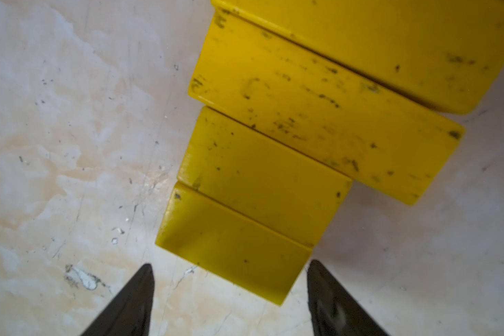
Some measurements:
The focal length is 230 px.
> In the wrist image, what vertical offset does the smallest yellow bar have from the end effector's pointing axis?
Up: 1.2 centimeters
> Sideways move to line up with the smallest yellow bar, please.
Right: 0.3 centimeters
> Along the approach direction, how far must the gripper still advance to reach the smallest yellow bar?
0.6 centimeters
